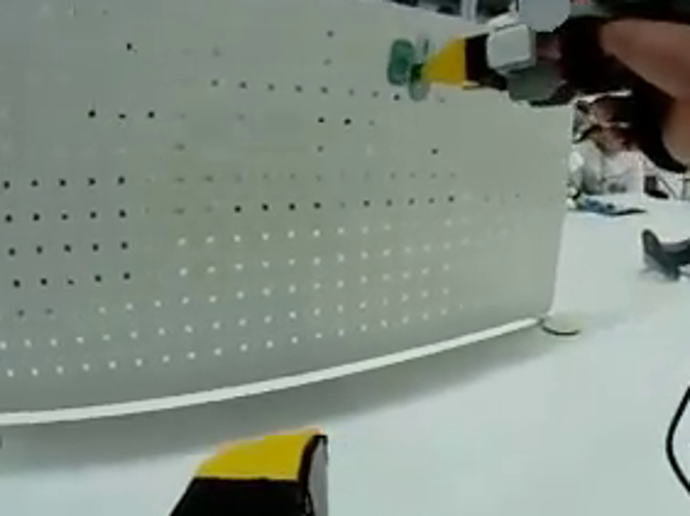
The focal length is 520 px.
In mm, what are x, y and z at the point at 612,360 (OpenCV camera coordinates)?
(306, 130, 544)

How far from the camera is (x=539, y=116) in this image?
0.572m

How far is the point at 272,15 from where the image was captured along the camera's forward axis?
409mm

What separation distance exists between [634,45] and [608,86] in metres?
0.040

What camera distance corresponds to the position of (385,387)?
0.516 m

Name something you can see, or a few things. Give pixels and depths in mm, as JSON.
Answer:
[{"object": "white table", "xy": [451, 500], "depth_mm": 348}]

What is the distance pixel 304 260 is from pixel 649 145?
0.330 m

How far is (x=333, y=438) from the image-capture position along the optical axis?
432 mm

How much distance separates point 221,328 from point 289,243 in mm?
102

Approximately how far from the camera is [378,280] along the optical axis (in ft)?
1.746

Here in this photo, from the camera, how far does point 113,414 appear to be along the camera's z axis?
43.7 centimetres

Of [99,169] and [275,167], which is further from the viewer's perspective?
[275,167]

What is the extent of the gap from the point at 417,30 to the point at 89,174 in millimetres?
334

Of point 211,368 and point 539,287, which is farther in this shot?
point 539,287

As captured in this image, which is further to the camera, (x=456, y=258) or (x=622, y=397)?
(x=456, y=258)

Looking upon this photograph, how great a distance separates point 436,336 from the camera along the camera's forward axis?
1.938 feet

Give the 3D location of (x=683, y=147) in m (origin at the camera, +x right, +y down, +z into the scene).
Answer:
(0.158, -0.051, 0.202)

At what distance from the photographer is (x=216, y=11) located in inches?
15.27
